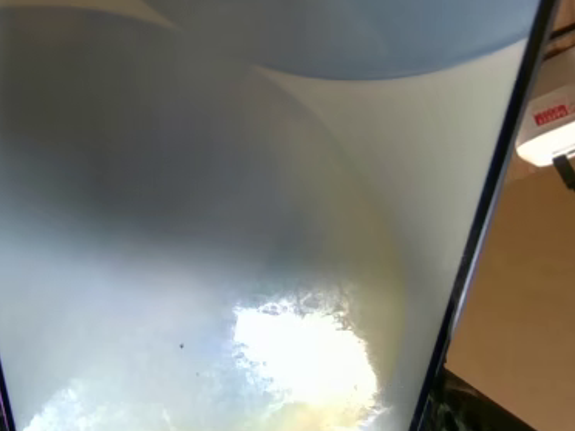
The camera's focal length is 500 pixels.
camera range to the point at 469,234 (inches) = 3
the point at 547,237/the point at 445,223 closer to camera = point at 445,223
spatial distance the point at 469,234 to the point at 45,101 (inches) = 2
the point at 45,101 depth (from camera) (inches) = 2
distance from camera to the point at 374,186 (inches) = 3
Euclidean the point at 445,223–the point at 280,244 (inches) = 1
the point at 280,244 distance to camera (inches) = 3
true distance the point at 517,98 to the point at 547,237 (inches) = 28
